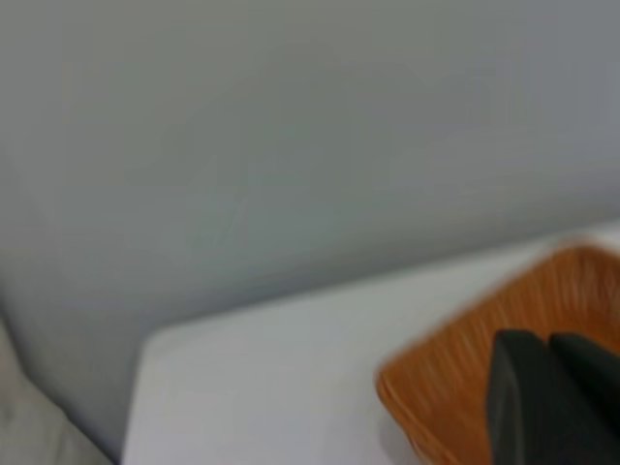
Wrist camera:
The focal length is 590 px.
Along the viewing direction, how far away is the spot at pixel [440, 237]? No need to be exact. 0.81 m
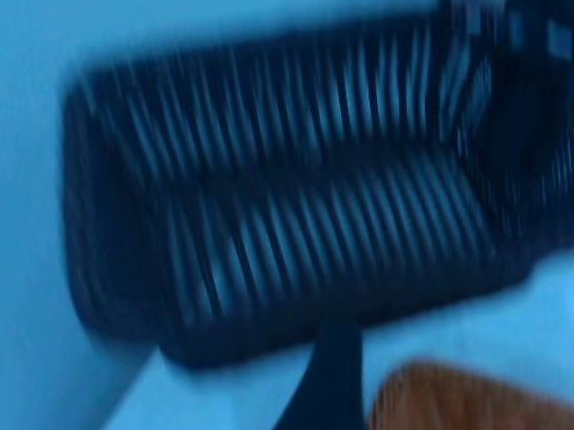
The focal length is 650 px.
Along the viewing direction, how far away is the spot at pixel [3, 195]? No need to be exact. 0.59 m
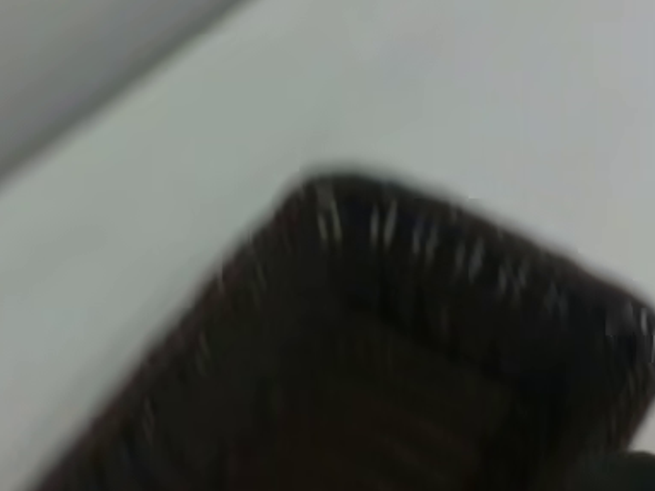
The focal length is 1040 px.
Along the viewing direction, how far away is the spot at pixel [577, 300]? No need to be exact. 0.50 m
